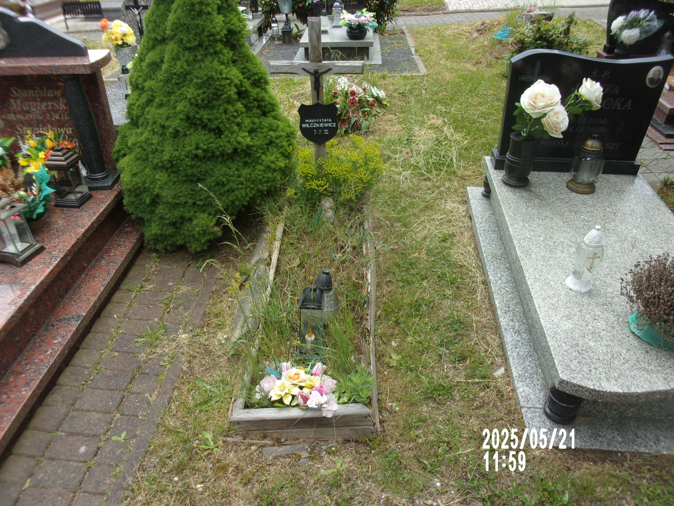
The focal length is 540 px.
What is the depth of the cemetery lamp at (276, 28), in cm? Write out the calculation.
Endpoints: (273, 16), (276, 40)
Actual span: about 37.8 cm
Span in pixels = sqrt((276 - 273)^2 + (40 - 16)^2) = 24 px
Depth = focal length * actual span / span in pixels = 540 * 37.8 / 24 = 850.5 cm
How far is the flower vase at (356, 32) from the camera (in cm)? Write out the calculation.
Endpoints: (346, 33), (367, 33)
Actual span: about 27.9 cm
Span in pixels = 367 - 346 = 21 px
Depth = focal length * actual span / span in pixels = 540 * 27.9 / 21 = 717.4 cm
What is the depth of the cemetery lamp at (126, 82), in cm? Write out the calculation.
Endpoints: (124, 65), (126, 98)
Actual span: about 29.3 cm
Span in pixels = sqrt((126 - 124)^2 + (98 - 65)^2) = 33 px
Depth = focal length * actual span / span in pixels = 540 * 29.3 / 33 = 479.5 cm
